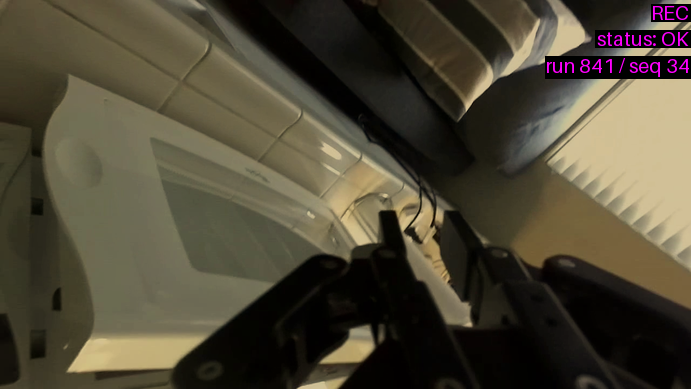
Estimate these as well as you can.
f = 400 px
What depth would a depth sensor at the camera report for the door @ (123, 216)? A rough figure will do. About 27 cm
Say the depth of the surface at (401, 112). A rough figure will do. About 105 cm
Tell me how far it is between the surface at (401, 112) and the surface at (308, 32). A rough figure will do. About 36 cm
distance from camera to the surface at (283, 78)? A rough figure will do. About 78 cm
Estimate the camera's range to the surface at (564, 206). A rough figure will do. About 124 cm
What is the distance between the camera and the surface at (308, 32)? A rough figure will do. About 79 cm
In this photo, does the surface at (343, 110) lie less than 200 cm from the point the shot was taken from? Yes
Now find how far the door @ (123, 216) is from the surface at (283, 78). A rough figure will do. About 57 cm
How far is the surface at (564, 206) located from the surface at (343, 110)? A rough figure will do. About 76 cm
